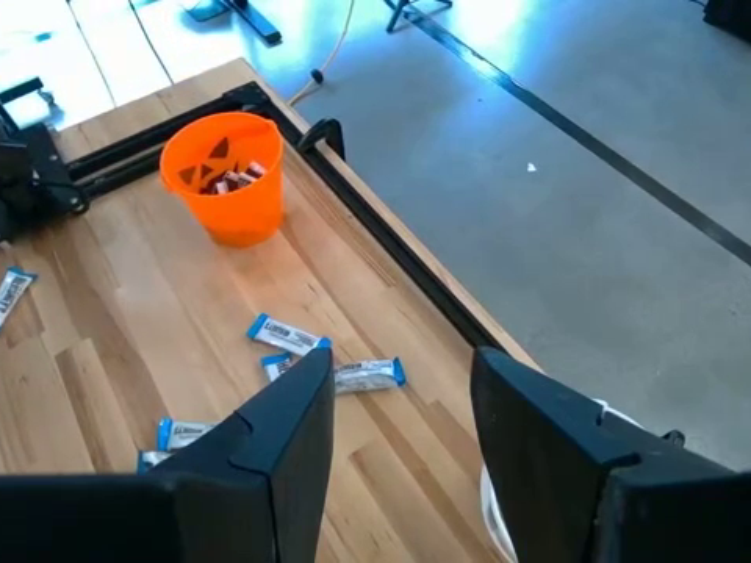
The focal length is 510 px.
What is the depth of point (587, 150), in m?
1.97
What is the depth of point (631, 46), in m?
2.34
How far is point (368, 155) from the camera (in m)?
2.01
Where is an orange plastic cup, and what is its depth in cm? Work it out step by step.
Position in the image: (232, 139)
Opposite edges: (221, 113), (221, 243)
Size in pixels = 243 − 113 = 130 px
Physical size ≈ 16.8 cm
Depth = focal length × physical size / size in pixels = 510 × 16.8 / 130 = 65.9 cm
